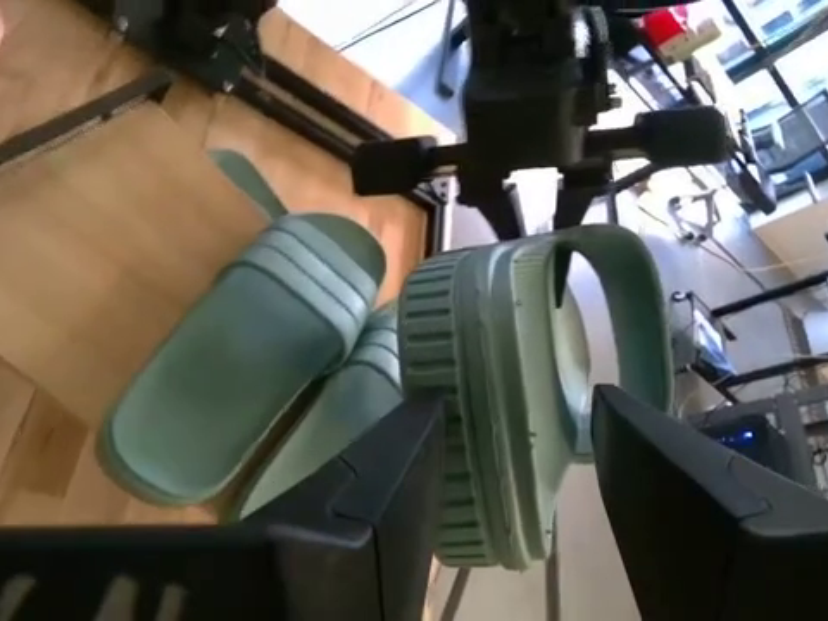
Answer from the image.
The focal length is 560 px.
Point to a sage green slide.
column 506, row 397

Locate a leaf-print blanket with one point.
Not in frame

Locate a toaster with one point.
Not found

